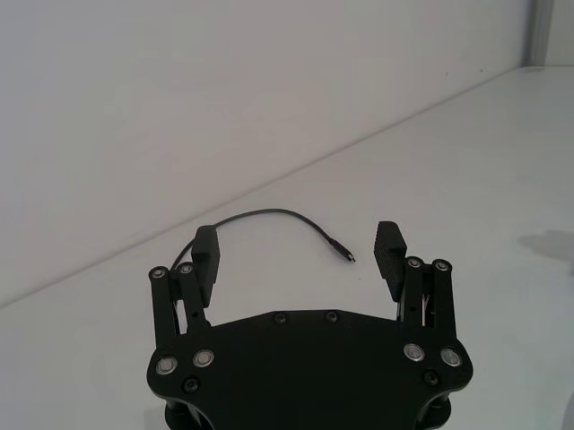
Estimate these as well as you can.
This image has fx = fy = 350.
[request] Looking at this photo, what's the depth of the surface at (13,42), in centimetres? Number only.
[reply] 34.4
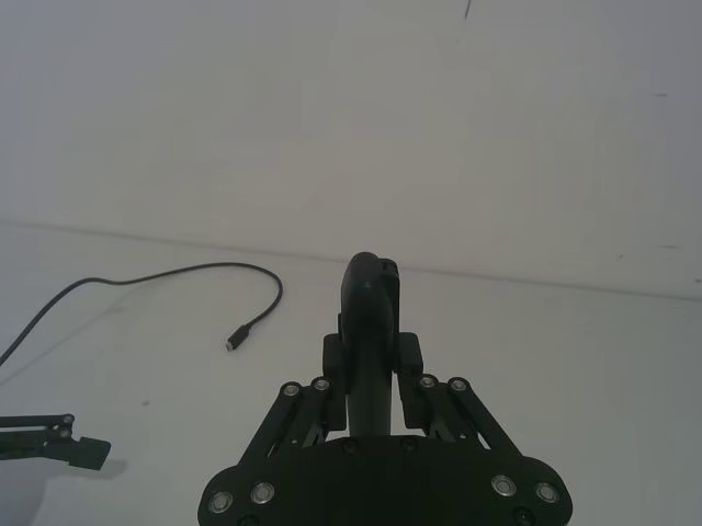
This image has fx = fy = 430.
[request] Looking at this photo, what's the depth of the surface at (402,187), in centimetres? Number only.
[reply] 56.9
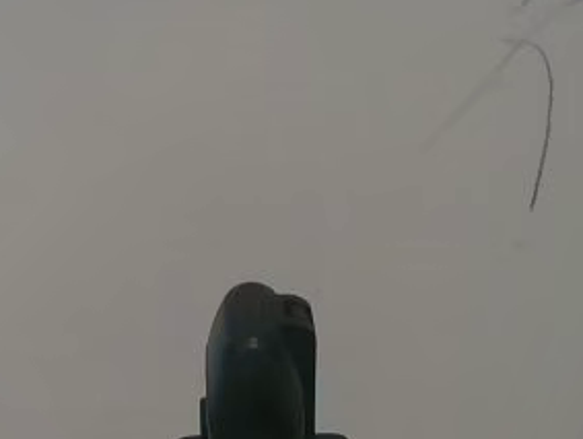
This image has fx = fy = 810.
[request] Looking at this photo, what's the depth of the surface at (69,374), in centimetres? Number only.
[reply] 68.9
